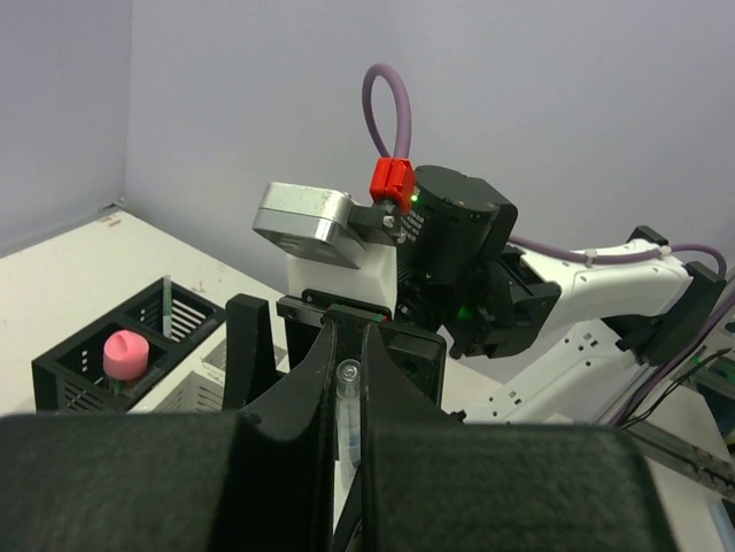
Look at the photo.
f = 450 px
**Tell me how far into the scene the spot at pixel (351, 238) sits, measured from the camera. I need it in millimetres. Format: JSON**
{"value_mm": 195}

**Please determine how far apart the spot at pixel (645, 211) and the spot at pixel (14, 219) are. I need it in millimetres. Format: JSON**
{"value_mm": 982}

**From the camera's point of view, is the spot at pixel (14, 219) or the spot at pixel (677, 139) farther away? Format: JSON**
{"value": "spot at pixel (14, 219)"}

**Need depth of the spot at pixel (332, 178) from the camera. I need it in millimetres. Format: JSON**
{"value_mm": 769}

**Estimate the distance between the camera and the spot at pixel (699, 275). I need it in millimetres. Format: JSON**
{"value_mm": 407}

